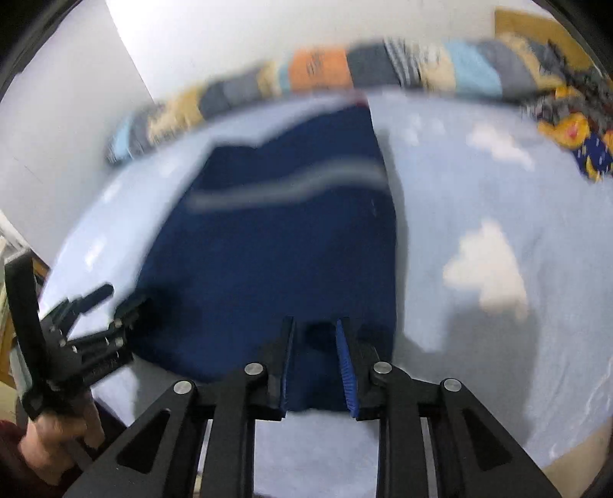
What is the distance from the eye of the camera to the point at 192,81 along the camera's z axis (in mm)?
873

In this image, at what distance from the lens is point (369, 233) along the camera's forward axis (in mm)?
185

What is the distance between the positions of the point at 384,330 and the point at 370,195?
0.12 m

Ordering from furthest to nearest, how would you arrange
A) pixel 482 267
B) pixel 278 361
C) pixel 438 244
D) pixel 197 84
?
pixel 197 84 > pixel 438 244 > pixel 482 267 > pixel 278 361

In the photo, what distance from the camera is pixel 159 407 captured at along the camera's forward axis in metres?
0.05

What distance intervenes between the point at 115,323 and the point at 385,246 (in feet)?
0.74

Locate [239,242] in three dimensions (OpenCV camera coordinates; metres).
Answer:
(-0.066, -0.017, 0.207)

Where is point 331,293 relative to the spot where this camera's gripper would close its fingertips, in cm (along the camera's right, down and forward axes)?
(1.3, -1.3, 4.0)

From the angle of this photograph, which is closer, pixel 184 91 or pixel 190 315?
pixel 190 315

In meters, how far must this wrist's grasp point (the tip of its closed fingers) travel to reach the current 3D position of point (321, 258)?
0.07

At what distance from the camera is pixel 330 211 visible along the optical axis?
199mm

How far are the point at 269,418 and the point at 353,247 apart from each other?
140mm

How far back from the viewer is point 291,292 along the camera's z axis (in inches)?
6.92

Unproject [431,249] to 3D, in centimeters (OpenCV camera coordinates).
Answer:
(11.2, -1.1, 20.2)

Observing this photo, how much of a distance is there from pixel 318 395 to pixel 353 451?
0.186 ft

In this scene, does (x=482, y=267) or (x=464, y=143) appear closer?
(x=482, y=267)

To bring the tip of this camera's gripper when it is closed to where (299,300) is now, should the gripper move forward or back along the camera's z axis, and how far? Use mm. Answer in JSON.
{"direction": "forward", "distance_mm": 42}

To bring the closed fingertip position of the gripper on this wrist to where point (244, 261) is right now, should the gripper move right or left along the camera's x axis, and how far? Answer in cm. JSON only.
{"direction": "left", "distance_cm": 5.9}

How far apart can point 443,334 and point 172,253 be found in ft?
0.87

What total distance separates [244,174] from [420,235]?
20.3 cm

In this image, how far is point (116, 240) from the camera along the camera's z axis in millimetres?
366

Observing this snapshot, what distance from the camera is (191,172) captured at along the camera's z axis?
0.41 metres

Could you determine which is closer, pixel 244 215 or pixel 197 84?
pixel 244 215

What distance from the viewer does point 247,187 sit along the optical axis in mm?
240

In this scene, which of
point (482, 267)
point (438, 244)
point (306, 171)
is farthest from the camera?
point (306, 171)

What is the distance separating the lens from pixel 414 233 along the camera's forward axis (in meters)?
0.21

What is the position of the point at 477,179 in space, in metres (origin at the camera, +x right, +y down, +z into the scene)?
(0.210, -0.104, 0.233)
